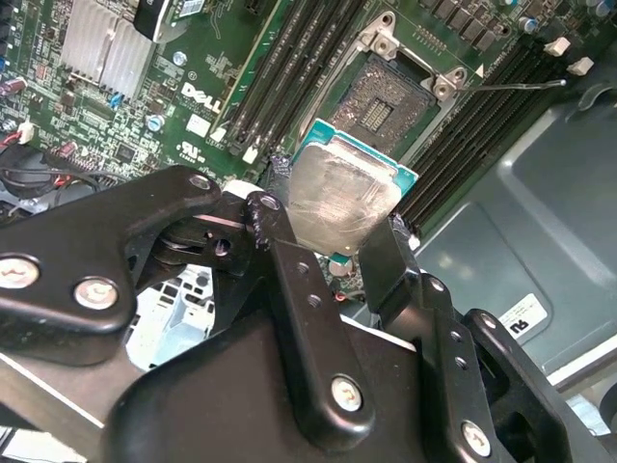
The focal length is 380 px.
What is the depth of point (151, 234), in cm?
8.5
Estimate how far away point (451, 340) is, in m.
0.091
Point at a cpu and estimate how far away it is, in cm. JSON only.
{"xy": [342, 198], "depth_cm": 14.4}
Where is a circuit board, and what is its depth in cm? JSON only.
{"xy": [217, 58], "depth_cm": 22.9}
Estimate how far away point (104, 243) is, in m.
0.070
